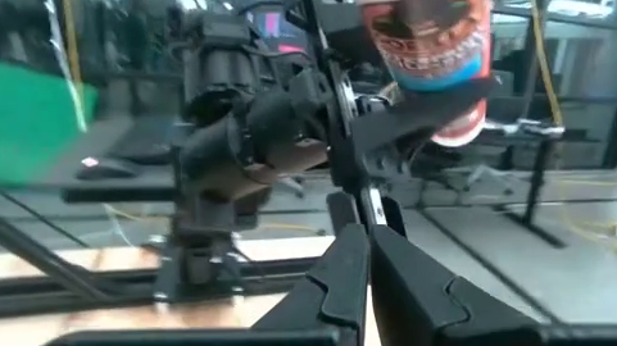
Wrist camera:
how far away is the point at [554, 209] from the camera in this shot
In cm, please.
Around 356.2 centimetres.
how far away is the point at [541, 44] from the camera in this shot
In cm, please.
Around 367.2 centimetres.
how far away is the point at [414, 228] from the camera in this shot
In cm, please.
Around 306.4 centimetres.
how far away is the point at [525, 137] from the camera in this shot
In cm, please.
Around 273.4 centimetres.
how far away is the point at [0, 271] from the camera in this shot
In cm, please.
Around 66.4 centimetres.
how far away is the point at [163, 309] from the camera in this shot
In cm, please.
Around 60.7 centimetres.
